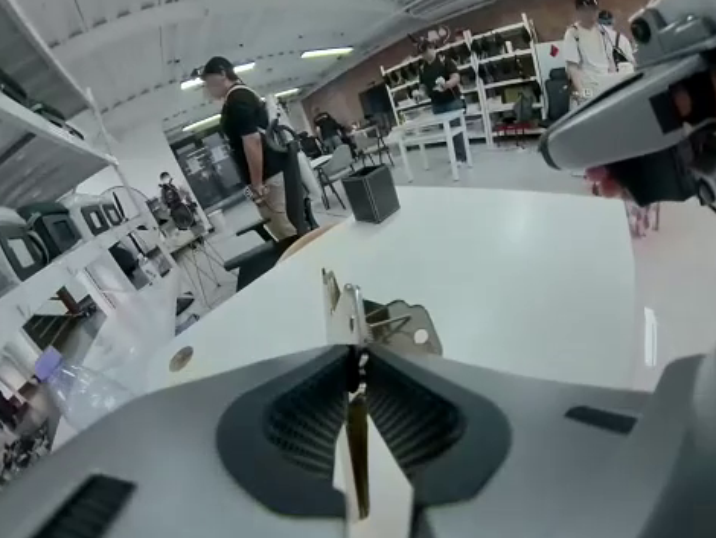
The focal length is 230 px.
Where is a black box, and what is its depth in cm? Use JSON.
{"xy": [370, 188], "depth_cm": 49.7}
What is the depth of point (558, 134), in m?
0.094
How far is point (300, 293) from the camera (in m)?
0.406
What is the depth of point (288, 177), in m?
1.075
